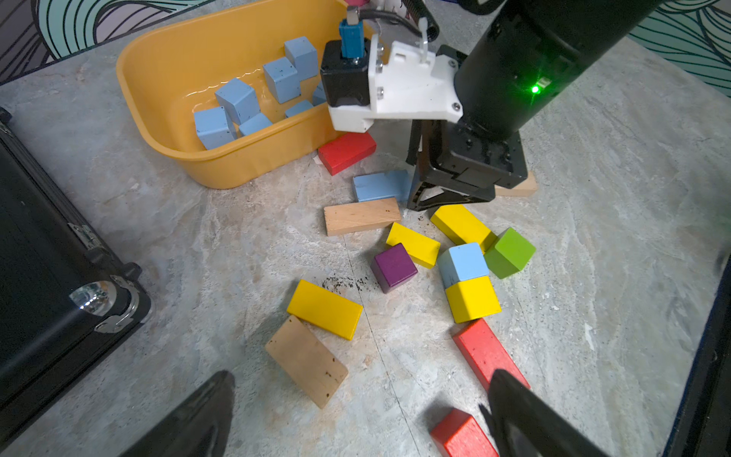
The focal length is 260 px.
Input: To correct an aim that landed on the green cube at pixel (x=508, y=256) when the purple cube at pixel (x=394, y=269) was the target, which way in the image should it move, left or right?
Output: Left
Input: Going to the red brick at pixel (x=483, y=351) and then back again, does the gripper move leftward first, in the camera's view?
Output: No
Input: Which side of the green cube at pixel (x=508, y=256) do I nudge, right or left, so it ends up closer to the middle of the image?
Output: Right
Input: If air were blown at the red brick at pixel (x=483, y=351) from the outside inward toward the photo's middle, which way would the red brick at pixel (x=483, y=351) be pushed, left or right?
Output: Left
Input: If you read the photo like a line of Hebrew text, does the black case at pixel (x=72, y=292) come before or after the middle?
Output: After
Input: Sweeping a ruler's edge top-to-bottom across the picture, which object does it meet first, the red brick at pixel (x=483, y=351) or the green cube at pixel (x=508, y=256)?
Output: The green cube
